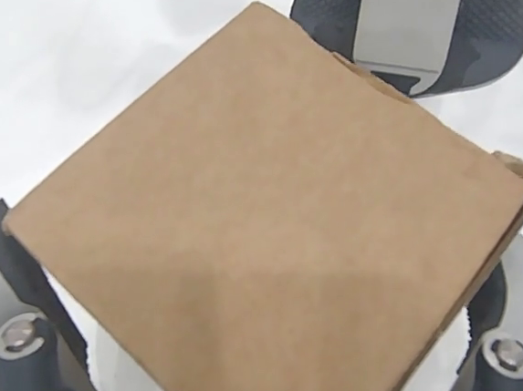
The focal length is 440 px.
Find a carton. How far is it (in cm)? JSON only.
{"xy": [275, 254], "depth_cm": 8.5}
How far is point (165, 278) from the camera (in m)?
0.082
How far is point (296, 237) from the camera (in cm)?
8.6
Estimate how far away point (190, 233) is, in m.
0.086
